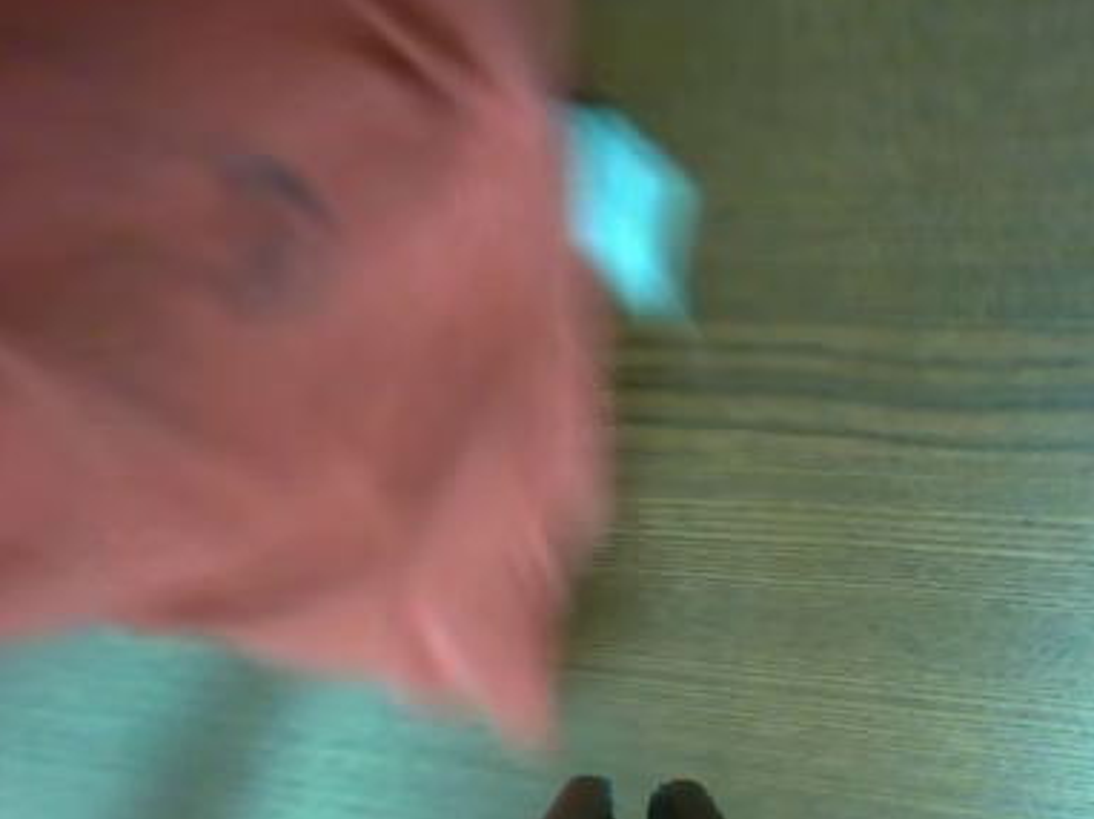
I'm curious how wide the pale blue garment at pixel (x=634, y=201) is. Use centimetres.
3 centimetres or so.
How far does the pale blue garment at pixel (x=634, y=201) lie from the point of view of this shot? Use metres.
I'd say 0.23 metres.
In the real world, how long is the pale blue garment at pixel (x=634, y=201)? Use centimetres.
Looks like 5 centimetres.
